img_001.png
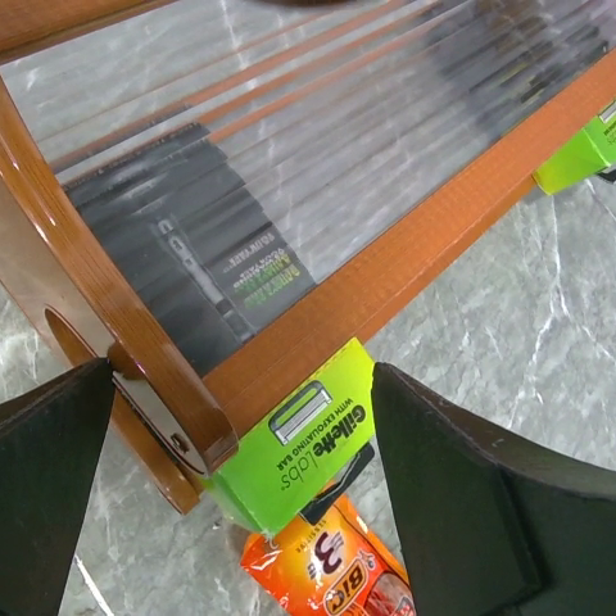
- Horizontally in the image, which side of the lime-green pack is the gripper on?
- left
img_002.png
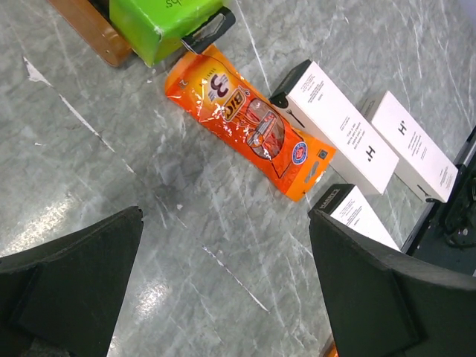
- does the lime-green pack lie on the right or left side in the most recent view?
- left
